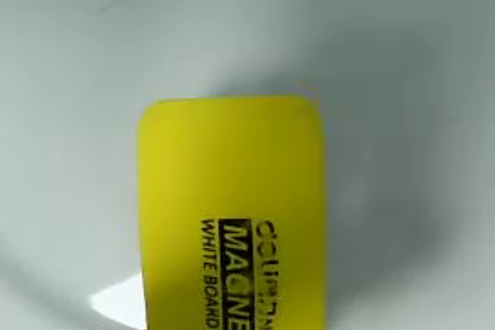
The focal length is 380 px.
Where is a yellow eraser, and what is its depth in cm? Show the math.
Position in the image: (230, 165)
Edge pixels: (144, 283), (324, 279)
Size in the image = √((324 − 144)² + (283 − 279)²) = 180 px
Actual size ≈ 4.4 cm
Distance = focal length × actual size / size in the image = 380 × 4.4 / 180 = 9.3 cm
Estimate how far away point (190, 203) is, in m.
0.090
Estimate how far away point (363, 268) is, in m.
0.149
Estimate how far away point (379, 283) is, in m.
0.149
